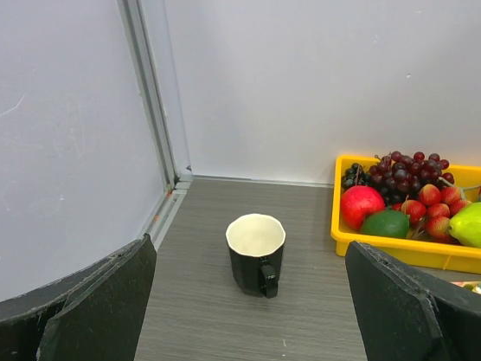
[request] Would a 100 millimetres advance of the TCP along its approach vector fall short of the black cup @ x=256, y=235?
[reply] yes
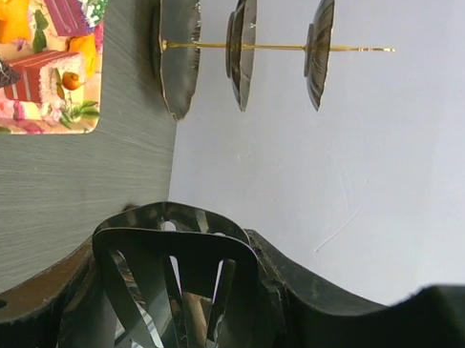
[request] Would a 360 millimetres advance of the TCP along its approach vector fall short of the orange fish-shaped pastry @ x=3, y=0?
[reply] no
